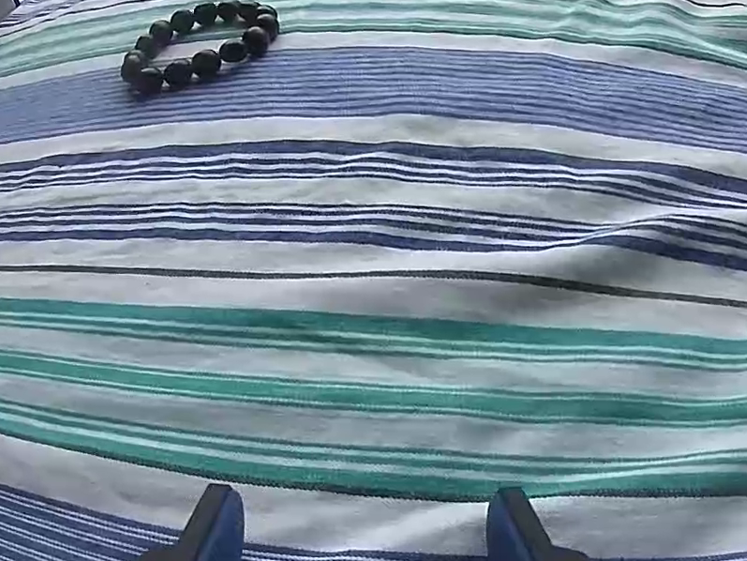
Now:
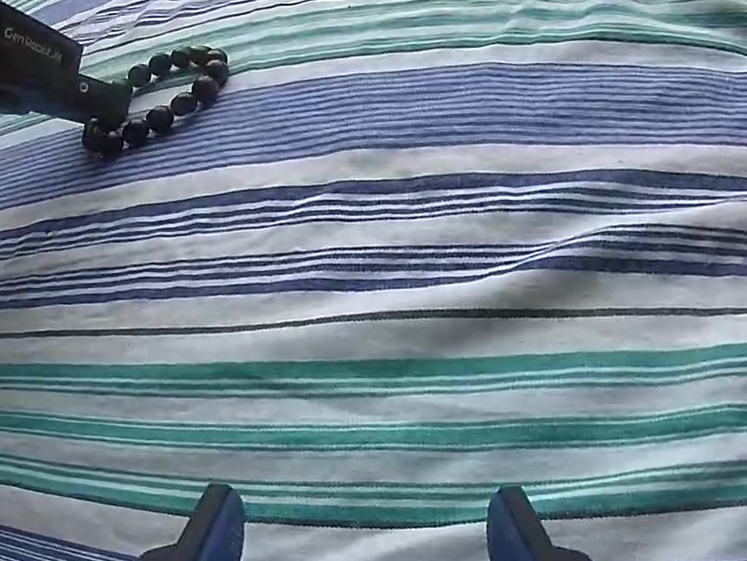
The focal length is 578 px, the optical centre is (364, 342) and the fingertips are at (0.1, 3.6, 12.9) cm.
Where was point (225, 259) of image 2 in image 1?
[267, 205]
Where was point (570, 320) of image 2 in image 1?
[633, 299]
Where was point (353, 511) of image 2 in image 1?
[408, 480]
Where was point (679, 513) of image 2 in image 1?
out of view
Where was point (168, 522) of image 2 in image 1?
[180, 482]
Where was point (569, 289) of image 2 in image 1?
[633, 269]
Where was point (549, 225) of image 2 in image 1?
[610, 207]
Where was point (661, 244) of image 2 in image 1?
[719, 237]
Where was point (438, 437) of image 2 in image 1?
[502, 405]
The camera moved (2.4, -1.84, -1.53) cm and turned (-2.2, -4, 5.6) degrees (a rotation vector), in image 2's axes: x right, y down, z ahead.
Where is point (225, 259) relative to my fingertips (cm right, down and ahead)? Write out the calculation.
Same point in image 1: (267, 205)
Lens distortion: small
Corrected for the turn = (267, 205) rotated by (2.2, 4, -5.6) degrees = (293, 191)
Parallax in x = 293 - 225 = 68 px
Pixels from centre = 293 - 364 = -71 px
Depth = (focal length * move right - pixels from centre * move ahead) / parallax = (578 * 2.4 - (-71) * (-1.53)) / 68 = (1387.2 - 108.63) / 68 = 1278.57 / 68 = 18.8 cm
Right of the camera = (x - centre x) * depth / focal length = (225 - 364) * 18.8 / 578 = -4.5 cm
Down from the camera = (y - centre y) * depth / focal length = (259 - 342) * 18.8 / 578 = -2.7 cm
Offset = (right, down, depth) - fingertips = (-4.5, -2.7, 18.8) - (0.1, 3.6, 12.9) = (-4.6, -6.3, 5.9) cm
Between the fingers? no
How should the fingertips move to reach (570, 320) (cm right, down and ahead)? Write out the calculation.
Same point in image 1: (633, 299)
Lens distortion: too large to triangulate
Estimated depth ≈ 15.3 cm
Right of the camera ≈ 5.7 cm
Down from the camera ≈ -0.6 cm
Offset = (right, down, depth) - fingertips = (5.7, -0.6, 15.3) - (0.1, 3.6, 12.9) = (5.6, -4.2, 2.4) cm
Between the fingers? no
